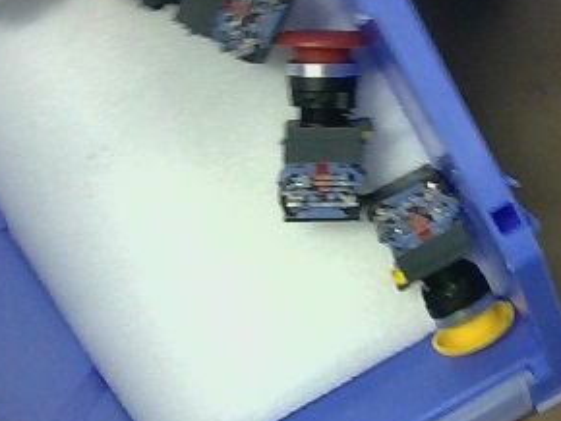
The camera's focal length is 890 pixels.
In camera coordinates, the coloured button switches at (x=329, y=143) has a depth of 37 cm.
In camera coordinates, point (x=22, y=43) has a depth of 40 cm.
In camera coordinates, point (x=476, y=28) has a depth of 41 cm.
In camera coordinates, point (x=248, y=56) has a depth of 37 cm.
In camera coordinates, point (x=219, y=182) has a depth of 41 cm.
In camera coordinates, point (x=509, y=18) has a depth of 41 cm.
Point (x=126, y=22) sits 39 cm from the camera.
